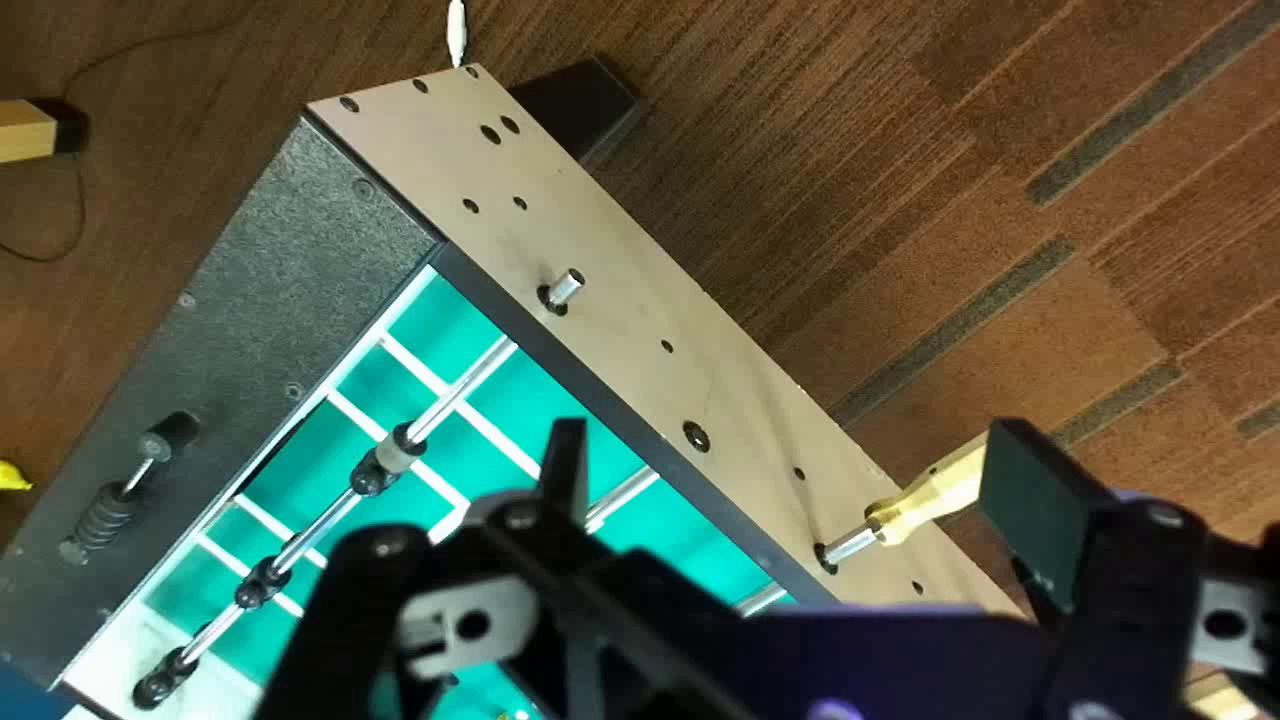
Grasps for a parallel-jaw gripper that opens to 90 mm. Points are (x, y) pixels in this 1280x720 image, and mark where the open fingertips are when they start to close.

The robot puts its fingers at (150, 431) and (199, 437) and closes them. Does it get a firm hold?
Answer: Yes

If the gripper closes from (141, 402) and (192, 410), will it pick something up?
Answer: No

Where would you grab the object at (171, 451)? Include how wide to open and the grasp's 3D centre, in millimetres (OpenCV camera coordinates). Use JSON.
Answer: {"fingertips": [[137, 405], [207, 466]], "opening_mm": 67, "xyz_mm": [-364, 56, 564]}

